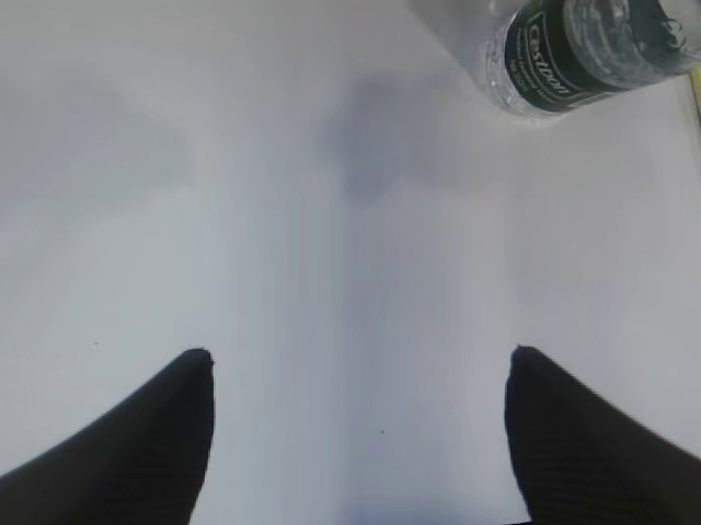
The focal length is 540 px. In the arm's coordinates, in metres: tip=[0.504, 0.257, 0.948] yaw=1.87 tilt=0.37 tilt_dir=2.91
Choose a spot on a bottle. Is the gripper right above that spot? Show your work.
Bottle: at (581, 50)
Spot straight below the gripper: (293, 287)
Gap right in the picture ≈ 0.110 m
Gap up in the picture ≈ 0.107 m
Picture right, in the arm's axes = (cos(yaw), sin(yaw)) = (cos(1.87), sin(1.87)) = (-0.295, 0.956)
Picture up, in the arm's axes = (-sin(yaw), cos(yaw)) = (-0.956, -0.295)
Move = gap right × picture right + gap up × picture up = 0.110 × (-0.295, 0.956) + 0.107 × (-0.956, -0.295) = (-0.135, 0.074) m
New position = tip + move = (0.504, 0.257) + (-0.135, 0.074) = (0.369, 0.331) m
Length of the move = √((-0.135)² + 0.074²) = 0.154 m
Lined up (within 0.02 m)? 0.154 ≥ 0.02, so no
